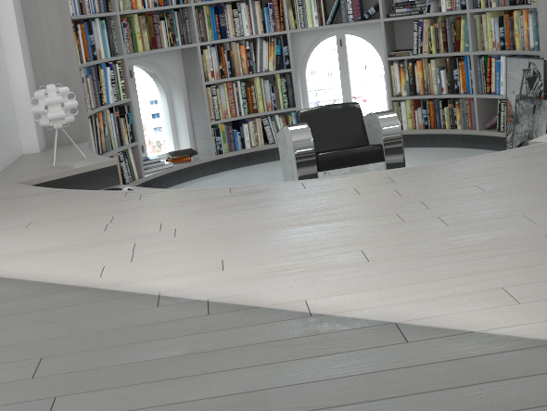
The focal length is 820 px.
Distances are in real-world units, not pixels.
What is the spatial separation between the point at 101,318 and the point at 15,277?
2.24ft

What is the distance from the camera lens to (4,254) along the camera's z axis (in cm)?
334

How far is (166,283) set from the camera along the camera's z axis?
107 inches

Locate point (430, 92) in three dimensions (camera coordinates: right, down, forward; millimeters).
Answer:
(1514, -1090, 7884)

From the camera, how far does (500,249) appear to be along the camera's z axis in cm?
263

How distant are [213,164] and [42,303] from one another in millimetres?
5421

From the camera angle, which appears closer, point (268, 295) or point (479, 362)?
point (479, 362)

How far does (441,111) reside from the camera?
25.9 ft

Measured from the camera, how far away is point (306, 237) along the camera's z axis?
9.97ft

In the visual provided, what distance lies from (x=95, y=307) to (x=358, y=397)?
3.53ft

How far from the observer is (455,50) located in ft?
25.0

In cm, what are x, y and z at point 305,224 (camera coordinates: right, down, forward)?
(12, 7, 320)

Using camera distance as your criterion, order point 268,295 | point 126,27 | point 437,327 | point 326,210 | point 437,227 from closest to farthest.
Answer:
point 437,327
point 268,295
point 437,227
point 326,210
point 126,27

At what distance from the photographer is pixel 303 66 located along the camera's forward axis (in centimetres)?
863

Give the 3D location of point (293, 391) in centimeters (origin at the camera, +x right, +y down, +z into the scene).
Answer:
(4, 41, 187)

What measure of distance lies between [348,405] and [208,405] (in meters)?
0.31

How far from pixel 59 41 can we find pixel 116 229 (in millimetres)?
3153

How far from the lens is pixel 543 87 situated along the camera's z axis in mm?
6542

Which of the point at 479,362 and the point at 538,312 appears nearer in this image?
the point at 479,362

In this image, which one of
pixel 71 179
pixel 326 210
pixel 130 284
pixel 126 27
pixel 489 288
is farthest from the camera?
pixel 126 27

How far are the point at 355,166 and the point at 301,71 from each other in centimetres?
287

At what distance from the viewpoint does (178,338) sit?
2250mm

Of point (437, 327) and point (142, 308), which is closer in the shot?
point (437, 327)
